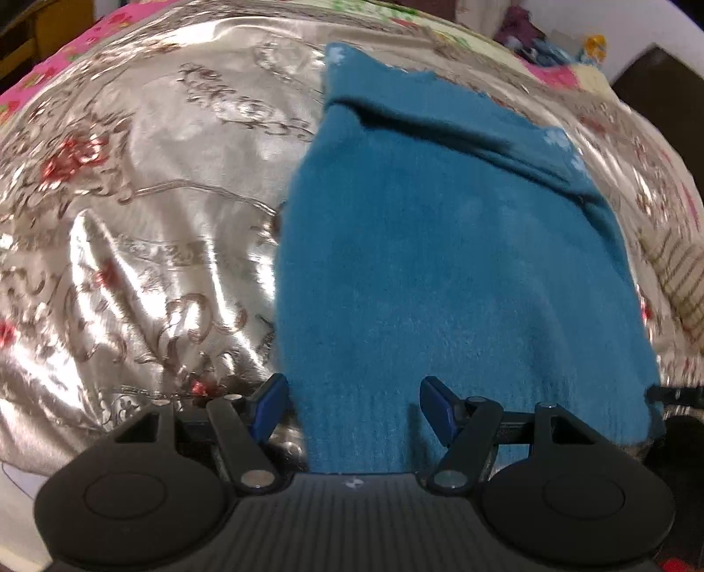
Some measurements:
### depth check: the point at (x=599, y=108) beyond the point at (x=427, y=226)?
Yes

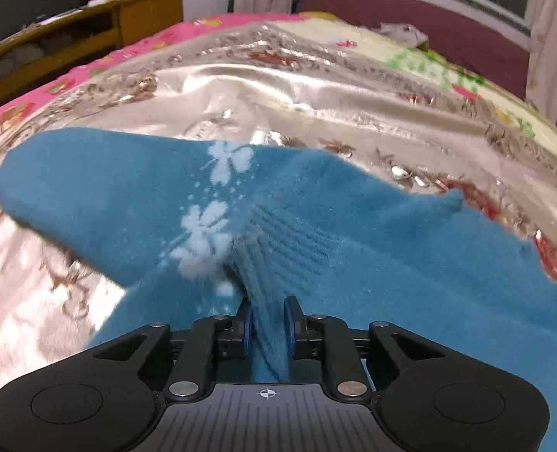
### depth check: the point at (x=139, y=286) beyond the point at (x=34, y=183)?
No

